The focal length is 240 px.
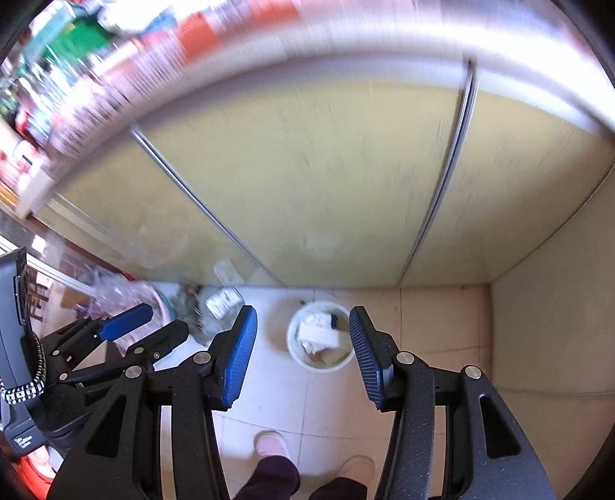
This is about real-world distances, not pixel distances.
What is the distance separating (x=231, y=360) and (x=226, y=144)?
7.34 inches

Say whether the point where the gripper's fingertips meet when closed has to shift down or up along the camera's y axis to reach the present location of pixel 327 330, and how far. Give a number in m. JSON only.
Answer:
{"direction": "down", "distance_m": 0.176}

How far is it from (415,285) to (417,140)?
547 millimetres

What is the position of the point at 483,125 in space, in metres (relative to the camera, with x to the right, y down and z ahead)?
(0.151, -0.106, 0.128)

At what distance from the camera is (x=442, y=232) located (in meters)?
0.305

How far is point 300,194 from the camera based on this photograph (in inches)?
10.28

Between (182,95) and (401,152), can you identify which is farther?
(401,152)

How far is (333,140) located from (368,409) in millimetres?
716

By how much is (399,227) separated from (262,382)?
2.154ft

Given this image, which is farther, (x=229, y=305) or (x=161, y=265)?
(x=229, y=305)

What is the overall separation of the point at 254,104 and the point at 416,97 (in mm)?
120

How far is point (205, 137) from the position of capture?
183 mm

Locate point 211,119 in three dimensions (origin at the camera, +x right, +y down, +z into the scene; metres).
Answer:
(-0.074, -0.112, 0.163)

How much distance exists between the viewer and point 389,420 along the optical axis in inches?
21.48

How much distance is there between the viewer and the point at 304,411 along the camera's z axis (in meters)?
0.622

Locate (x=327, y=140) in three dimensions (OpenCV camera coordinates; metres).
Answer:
(0.023, -0.096, 0.181)

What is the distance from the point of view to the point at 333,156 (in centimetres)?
19.9

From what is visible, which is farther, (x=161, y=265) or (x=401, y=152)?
(x=161, y=265)

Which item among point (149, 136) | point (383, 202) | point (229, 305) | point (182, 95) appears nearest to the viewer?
point (182, 95)

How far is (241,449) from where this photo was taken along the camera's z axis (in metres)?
0.597

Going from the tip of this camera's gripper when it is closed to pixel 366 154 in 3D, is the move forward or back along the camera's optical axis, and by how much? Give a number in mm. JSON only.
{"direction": "forward", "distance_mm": 62}

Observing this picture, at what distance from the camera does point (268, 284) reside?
0.744 m

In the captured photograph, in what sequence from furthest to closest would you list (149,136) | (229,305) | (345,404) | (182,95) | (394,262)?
(229,305), (345,404), (394,262), (149,136), (182,95)

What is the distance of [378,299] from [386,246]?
37.3 cm

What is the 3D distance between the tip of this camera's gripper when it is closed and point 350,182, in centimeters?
15.9

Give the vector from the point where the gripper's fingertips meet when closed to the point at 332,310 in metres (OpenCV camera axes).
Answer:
(0.082, 0.111, 0.457)

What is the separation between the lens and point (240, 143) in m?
0.190
